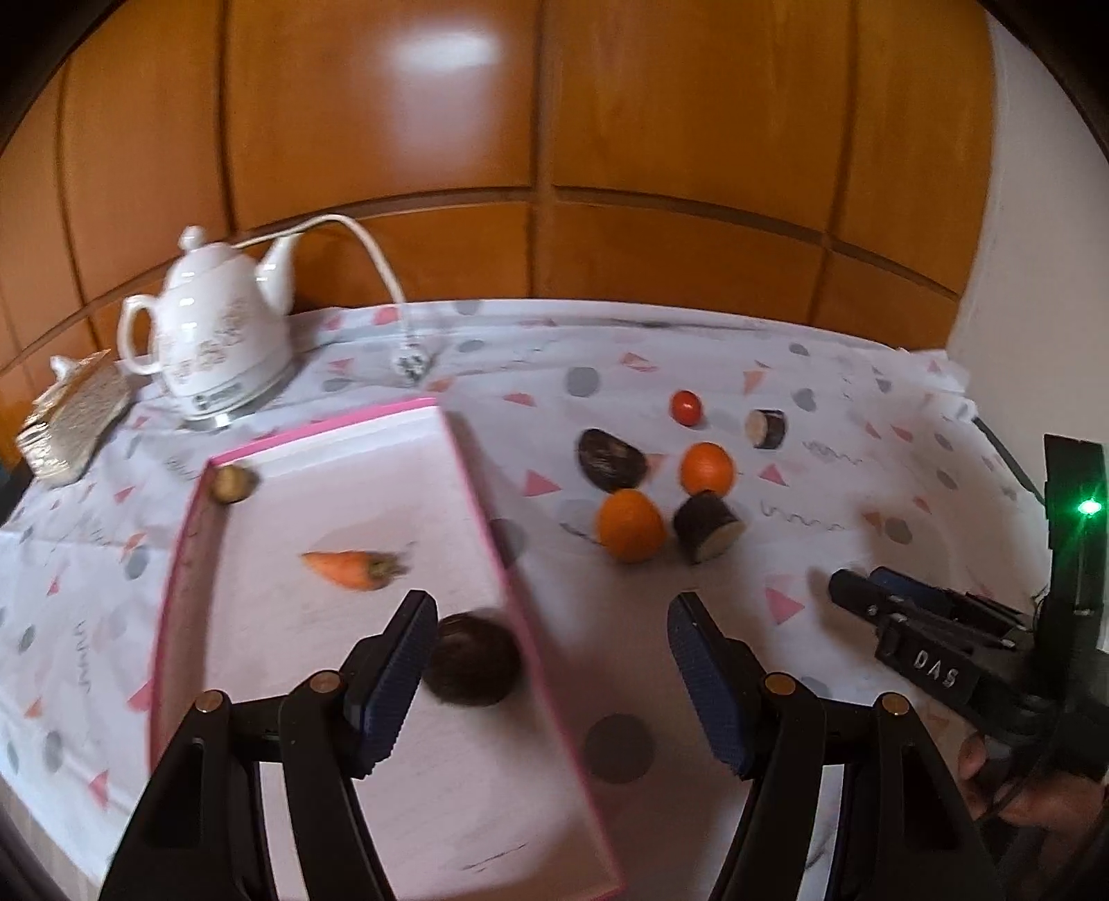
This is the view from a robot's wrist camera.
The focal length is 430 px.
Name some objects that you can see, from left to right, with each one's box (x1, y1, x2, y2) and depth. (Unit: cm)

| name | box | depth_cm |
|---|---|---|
| white electric kettle | [118, 226, 299, 426] | 28.5 |
| white tray | [150, 399, 622, 901] | 13.2 |
| orange carrot | [301, 550, 406, 591] | 19.4 |
| dark brown round vegetable | [422, 613, 523, 707] | 15.8 |
| dark brown round vegetable | [577, 428, 648, 493] | 26.1 |
| orange fruit | [595, 489, 666, 563] | 21.6 |
| red cherry tomato | [670, 390, 703, 427] | 33.2 |
| dark brown round vegetable | [672, 490, 745, 564] | 22.1 |
| orange fruit | [679, 442, 735, 497] | 26.1 |
| dark eggplant piece | [745, 410, 787, 450] | 31.2 |

